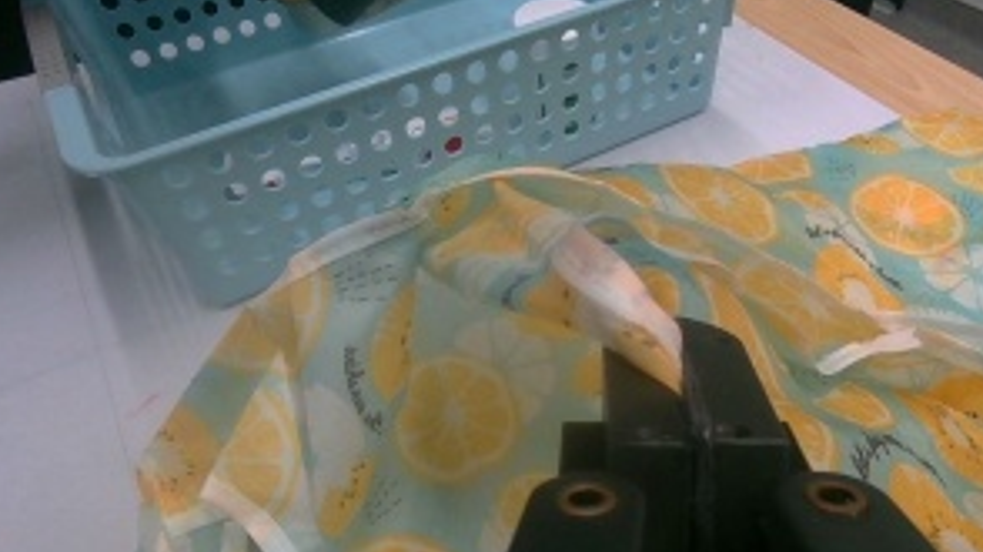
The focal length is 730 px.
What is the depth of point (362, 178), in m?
0.304
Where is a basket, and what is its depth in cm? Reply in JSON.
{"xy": [265, 122], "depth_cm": 26.0}
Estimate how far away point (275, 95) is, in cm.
41.3
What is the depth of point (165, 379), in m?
0.288
